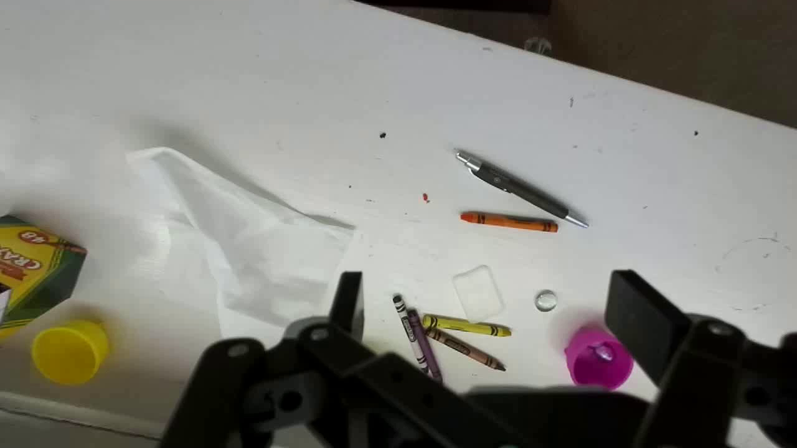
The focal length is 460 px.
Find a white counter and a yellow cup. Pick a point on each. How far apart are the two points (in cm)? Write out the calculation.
White counter: at (623, 156), depth ≈ 42.4 cm
Yellow cup: at (68, 353), depth ≈ 46.5 cm
Difference across the image ≈ 57.8 cm
Depth difference = 46.5 - 42.4 = 4.1 cm
Total distance = sqrt(difference across the image^2 + depth difference^2) = sqrt(57.8^2 + 4.1^2) = 57.9 cm
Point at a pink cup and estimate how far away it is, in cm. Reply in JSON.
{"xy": [597, 361], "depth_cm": 47.2}
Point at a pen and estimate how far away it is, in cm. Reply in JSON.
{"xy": [523, 190], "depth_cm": 42.7}
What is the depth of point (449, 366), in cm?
49.5
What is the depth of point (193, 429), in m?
0.09
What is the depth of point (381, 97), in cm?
40.5
